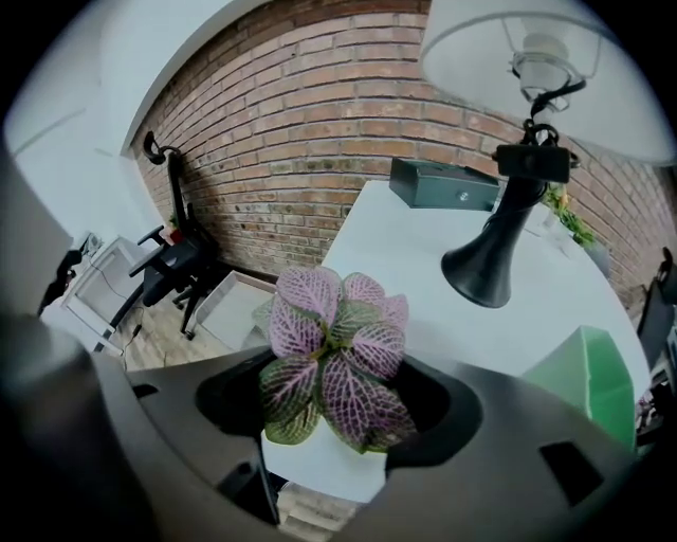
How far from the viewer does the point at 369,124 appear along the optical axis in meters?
0.38

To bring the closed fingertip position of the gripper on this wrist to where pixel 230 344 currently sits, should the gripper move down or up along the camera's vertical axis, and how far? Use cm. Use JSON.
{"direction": "down", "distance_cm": 23.9}

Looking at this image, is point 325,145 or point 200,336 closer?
point 325,145

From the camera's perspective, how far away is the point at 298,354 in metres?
0.07

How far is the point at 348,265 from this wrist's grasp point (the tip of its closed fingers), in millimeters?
112

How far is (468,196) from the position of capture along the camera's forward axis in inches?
11.00

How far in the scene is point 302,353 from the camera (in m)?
0.07

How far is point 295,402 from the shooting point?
0.06m

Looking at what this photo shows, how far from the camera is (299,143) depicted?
480 mm

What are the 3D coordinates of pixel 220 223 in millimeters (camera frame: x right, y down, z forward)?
(-786, -308, 931)

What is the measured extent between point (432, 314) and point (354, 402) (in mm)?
118

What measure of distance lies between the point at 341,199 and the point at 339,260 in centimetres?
46.1

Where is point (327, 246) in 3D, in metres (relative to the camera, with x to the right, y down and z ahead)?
(-0.045, -0.113, 0.777)

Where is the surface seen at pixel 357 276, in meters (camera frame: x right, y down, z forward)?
(0.012, 0.005, 0.096)

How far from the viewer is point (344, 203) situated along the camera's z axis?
1.962 feet

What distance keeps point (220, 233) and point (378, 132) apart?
1155mm

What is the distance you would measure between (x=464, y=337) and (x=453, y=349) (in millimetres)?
19

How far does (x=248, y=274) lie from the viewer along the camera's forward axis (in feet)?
4.07

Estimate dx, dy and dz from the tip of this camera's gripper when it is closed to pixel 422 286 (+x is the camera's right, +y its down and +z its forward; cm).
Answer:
(10.3, -3.4, 6.0)

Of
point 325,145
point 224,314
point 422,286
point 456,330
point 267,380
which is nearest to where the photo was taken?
point 267,380

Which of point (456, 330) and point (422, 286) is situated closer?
point (456, 330)

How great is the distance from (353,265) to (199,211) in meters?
1.31

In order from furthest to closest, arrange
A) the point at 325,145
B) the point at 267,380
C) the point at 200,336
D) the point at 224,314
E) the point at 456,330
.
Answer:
the point at 200,336, the point at 224,314, the point at 325,145, the point at 456,330, the point at 267,380

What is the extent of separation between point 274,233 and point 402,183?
0.70m

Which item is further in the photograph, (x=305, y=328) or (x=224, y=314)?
(x=224, y=314)

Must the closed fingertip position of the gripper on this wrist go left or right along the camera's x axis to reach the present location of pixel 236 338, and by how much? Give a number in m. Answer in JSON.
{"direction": "left", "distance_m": 0.385}

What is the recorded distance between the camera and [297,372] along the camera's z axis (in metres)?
0.07
